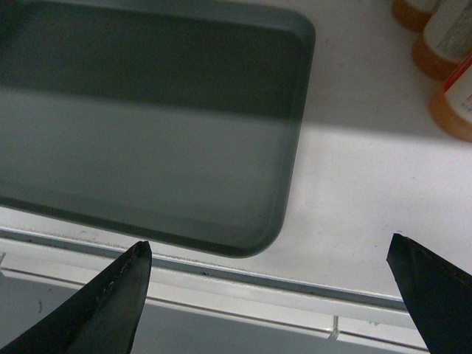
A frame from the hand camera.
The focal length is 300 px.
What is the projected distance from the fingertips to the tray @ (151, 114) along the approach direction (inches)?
7.2 in.
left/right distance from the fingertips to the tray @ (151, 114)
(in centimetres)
Left: 9.3 cm.
